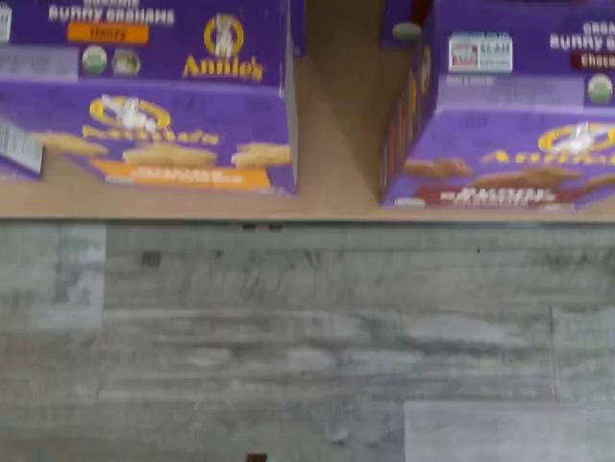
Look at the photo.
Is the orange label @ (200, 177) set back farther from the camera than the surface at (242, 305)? no
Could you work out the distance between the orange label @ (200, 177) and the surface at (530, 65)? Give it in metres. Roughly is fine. 0.21
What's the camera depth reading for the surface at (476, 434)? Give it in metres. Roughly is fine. 0.47
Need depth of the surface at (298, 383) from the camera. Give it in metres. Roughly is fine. 0.47
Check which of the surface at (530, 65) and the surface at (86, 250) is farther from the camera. surface at (86, 250)
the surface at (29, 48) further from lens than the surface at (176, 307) no
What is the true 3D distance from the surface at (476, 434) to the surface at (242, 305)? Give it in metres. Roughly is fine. 0.22
